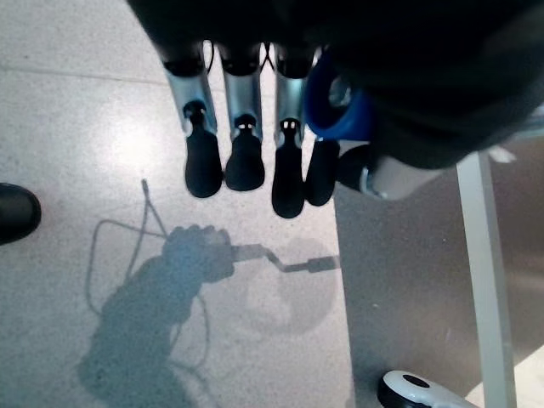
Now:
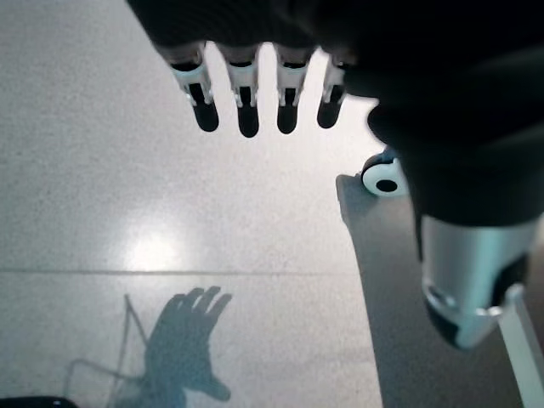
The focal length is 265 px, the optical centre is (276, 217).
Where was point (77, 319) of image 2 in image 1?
[17, 125]
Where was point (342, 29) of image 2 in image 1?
on the gripper
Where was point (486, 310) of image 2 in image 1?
moved
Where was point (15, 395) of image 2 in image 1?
out of view
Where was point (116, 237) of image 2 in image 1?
[40, 38]
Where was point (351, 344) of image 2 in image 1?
hidden
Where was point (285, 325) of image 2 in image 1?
hidden
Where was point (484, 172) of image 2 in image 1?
on the gripper
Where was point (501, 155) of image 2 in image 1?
on the gripper
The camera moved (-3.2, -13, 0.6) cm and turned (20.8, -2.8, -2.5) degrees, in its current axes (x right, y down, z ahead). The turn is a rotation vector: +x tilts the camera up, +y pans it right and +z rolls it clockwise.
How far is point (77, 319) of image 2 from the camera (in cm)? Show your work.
In image 1: (17, 125)
Lens distortion: small
With the camera's turn undone = (17, 125) rotated by (-20.8, 2.8, 2.5) degrees = (57, 217)
Shift in y = 217 - 319 = -102 px
Pixels from centre = 217 - 217 = 0 px
Depth = (focal length * move down - pixels from centre * move ahead) / shift = (265 * (-13) - 0 * 0.6) / (-102) = (-3445 - 0) / (-102) = -3445 / (-102) = 33.8 cm
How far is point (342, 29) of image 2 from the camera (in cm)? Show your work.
In image 1: it moves with the camera, so can't triangulate
Estimated depth ~ 5.9 cm
